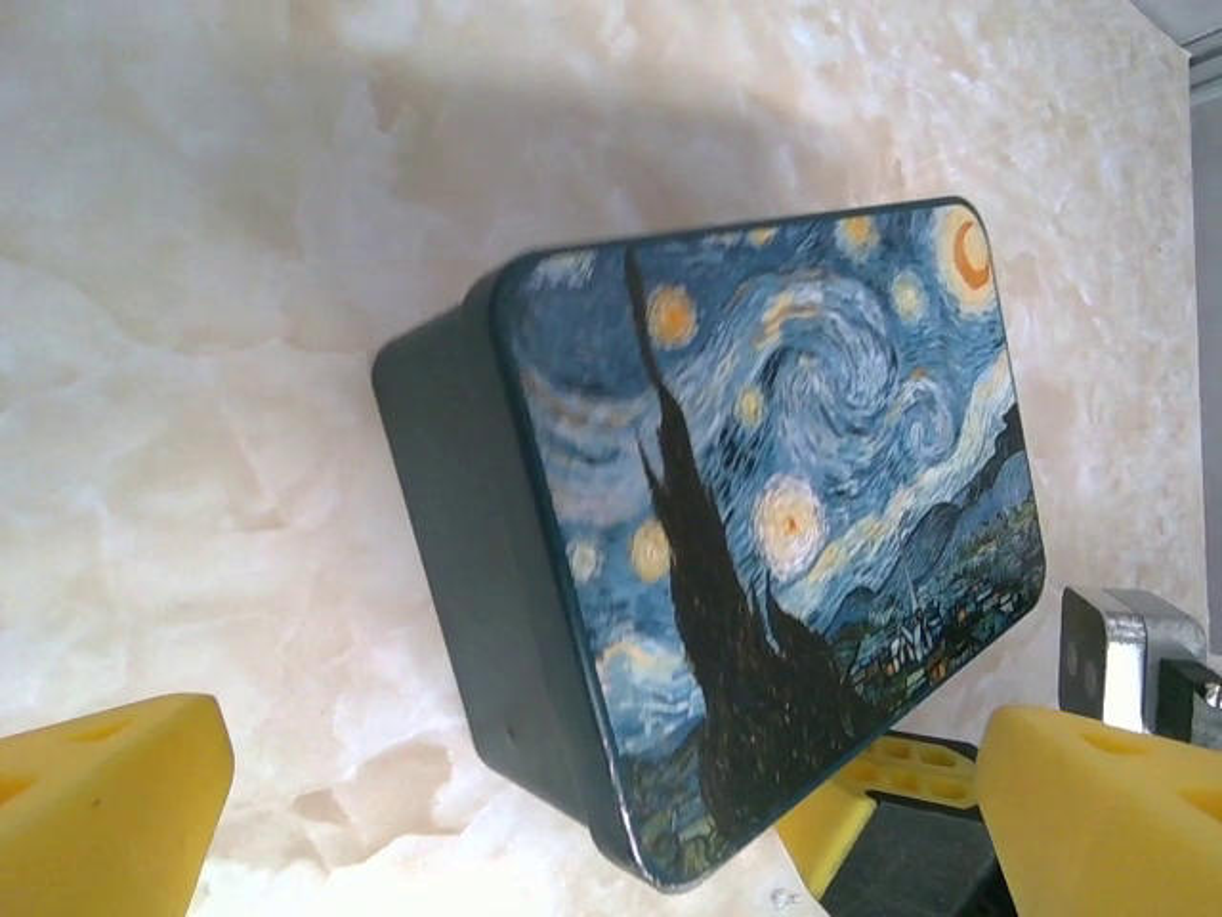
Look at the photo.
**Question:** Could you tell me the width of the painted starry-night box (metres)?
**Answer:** 0.126 m

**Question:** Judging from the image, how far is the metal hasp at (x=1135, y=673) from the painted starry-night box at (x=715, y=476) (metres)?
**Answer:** 0.131 m

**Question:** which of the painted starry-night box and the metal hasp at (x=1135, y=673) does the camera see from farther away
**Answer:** the metal hasp

